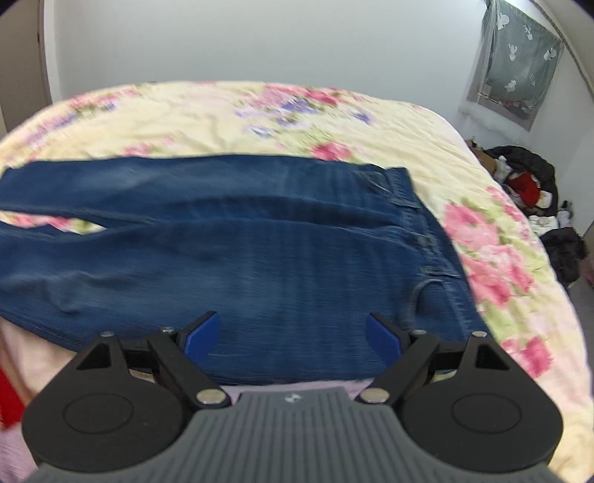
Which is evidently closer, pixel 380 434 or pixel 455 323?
pixel 380 434

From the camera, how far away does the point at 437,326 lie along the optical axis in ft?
0.88

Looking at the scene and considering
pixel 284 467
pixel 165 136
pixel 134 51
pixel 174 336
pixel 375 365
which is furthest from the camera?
pixel 134 51

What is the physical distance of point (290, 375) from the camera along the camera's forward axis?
0.776 ft

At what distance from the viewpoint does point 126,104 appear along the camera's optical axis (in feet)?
2.40

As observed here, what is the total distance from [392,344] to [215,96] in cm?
91.7

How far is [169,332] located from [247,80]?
221.2 centimetres

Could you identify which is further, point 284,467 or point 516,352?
point 516,352

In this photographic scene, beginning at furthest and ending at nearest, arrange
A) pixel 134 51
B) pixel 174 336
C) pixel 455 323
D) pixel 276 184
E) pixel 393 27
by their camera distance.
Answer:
pixel 134 51
pixel 393 27
pixel 276 184
pixel 455 323
pixel 174 336

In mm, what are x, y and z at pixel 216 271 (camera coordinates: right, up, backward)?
(-90, -27, -317)

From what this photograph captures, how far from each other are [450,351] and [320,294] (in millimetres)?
227

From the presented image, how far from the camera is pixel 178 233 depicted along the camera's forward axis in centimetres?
33.1

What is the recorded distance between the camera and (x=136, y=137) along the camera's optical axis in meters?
0.56

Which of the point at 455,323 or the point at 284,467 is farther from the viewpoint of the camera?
the point at 455,323

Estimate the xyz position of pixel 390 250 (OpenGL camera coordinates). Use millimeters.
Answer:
(123, -2, -341)

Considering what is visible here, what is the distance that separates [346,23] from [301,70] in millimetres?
505

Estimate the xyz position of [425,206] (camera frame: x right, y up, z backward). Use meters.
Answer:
(0.244, 0.079, -0.472)

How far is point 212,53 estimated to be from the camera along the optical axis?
1691 mm

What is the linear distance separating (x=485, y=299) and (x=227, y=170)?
474mm

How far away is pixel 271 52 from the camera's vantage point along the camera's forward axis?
1.67 m

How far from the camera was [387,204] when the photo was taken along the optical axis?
0.42m

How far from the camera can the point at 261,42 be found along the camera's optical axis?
162.0 cm

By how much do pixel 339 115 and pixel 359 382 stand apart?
71.4cm
